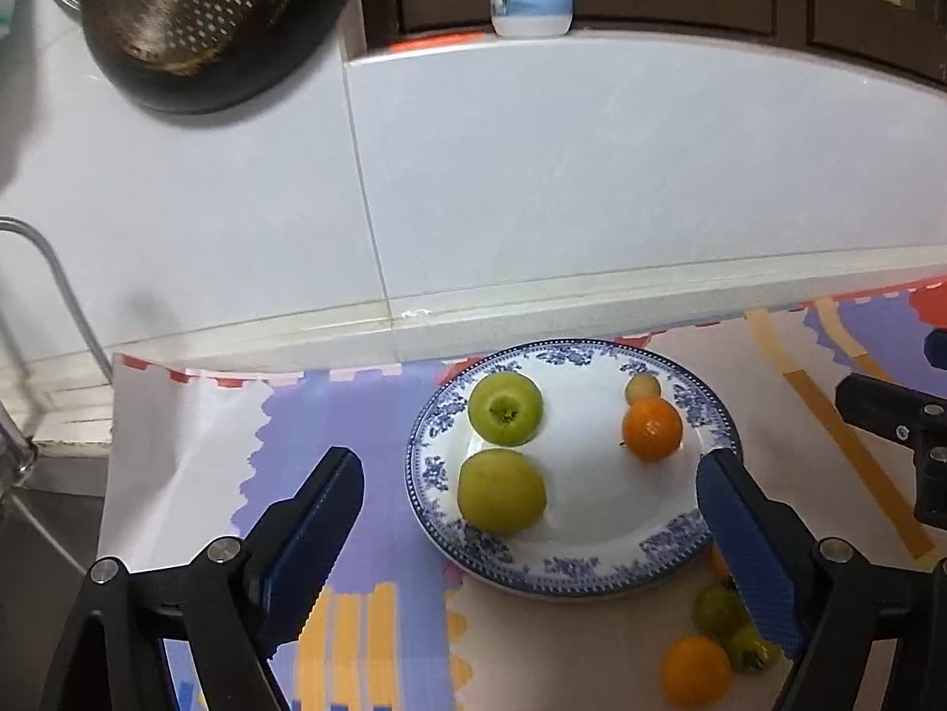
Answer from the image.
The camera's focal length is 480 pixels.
Q1. Tell me: right or left, which way does the blue-and-white plate at (x=622, y=521) have to move to be centred across the width of the photo?
A1. Left.

Q2. Is the large yellow-green fruit at (x=502, y=496) too wide for the robot's fingers, which open to 3 inches?
A2. No.

Q3. Relative to the blue-and-white plate at (x=622, y=521), where is the large yellow-green fruit at (x=502, y=496) along the camera's left/right, up/down and forward/back axes?
A3. 2.7 inches left; 1.0 inches up; 0.8 inches back.

